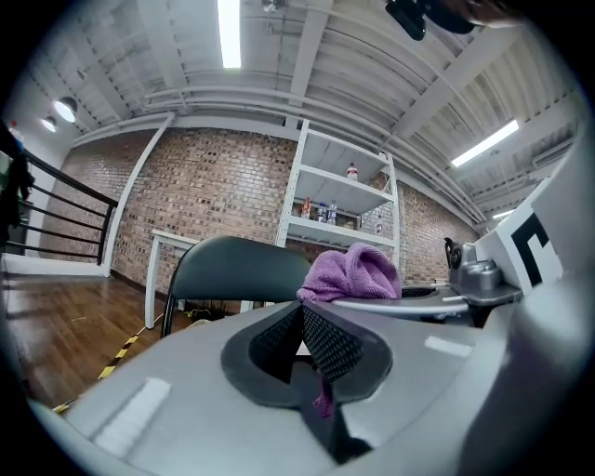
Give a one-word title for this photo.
Workshop
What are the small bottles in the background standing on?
They are standing on a white shelving unit against the brick wall.
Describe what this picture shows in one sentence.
A wide-angle view past a gripper's dark textured fingers shows a purple cloth, a dark chair and white shelves in a room with brick walls.
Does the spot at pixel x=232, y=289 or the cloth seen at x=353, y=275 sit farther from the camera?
spot at pixel x=232, y=289
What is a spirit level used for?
A spirit level is used to check whether a surface is perfectly horizontal or vertical.
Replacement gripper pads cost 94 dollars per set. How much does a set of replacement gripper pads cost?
A set of replacement gripper pads costs 94 dollars.
